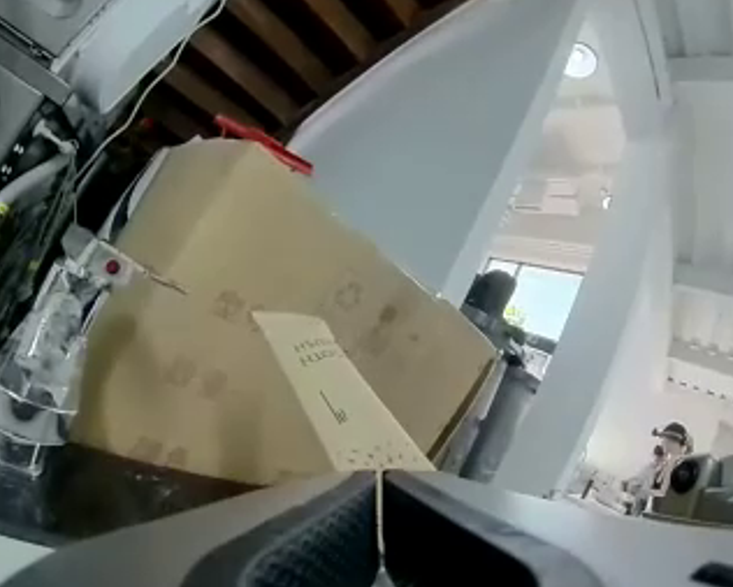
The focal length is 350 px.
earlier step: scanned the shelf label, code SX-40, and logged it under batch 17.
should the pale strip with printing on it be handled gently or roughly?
gently
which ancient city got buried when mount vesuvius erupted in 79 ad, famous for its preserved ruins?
that was pompeii, in what's now italy.
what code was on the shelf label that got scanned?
the shelf label's code was SX-40.
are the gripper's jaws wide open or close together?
close together
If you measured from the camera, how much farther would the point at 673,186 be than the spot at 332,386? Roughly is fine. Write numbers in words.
One hundred fifty-one centimetres
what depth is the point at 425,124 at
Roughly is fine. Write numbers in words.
One hundred nineteen centimetres
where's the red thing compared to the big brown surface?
the red thing is right at the top edge of the big brown surface.
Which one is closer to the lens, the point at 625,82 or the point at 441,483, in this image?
The point at 441,483
